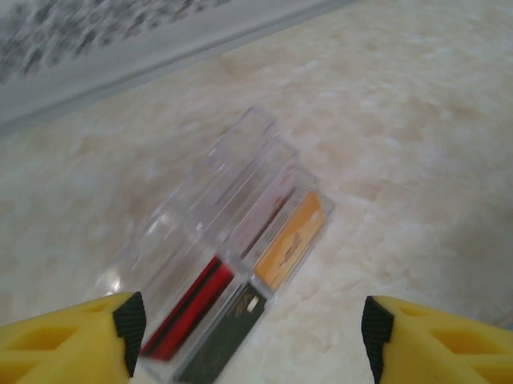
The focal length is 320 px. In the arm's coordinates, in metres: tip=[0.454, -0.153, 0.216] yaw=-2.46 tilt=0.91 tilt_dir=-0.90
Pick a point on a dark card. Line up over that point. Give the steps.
Dark card: at (228, 332)
Spot straight below the gripper: (247, 334)
Gap right in the picture ≈ -0.015 m
Gap up in the picture ≈ 0.001 m
Picture right, in the arm's axes = (cos(yaw), sin(yaw)) = (cos(-2.46), sin(-2.46)) = (-0.777, -0.630)
Picture up, in the arm's axes = (-sin(yaw), cos(yaw)) = (0.630, -0.777)
Move = gap right × picture right + gap up × picture up = -0.015 × (-0.777, -0.630) + 0.001 × (0.630, -0.777) = (0.012, 0.009) m
Target = tip + move = (0.454, -0.153) + (0.012, 0.009) = (0.466, -0.144) m
Length of the move = √(0.012² + 0.009²) = 0.015 m
Lined up already (within 0.02 m)? 0.015 < 0.02, so yes
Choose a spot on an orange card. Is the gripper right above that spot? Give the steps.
Orange card: at (292, 240)
Spot straight below the gripper: (247, 334)
Gap right in the picture ≈ 0.038 m
Gap up in the picture ≈ 0.075 m
Picture right, in the arm's axes = (cos(yaw), sin(yaw)) = (cos(-2.46), sin(-2.46)) = (-0.777, -0.630)
Picture up, in the arm's axes = (-sin(yaw), cos(yaw)) = (0.630, -0.777)
Move = gap right × picture right + gap up × picture up = 0.038 × (-0.777, -0.630) + 0.075 × (0.630, -0.777) = (0.018, -0.082) m
Target = tip + move = (0.454, -0.153) + (0.018, -0.082) = (0.472, -0.235) m
Length of the move = √(0.018² + (-0.082)²) = 0.084 m
Lined up (within 0.02 m)? 0.084 ≥ 0.02, so no
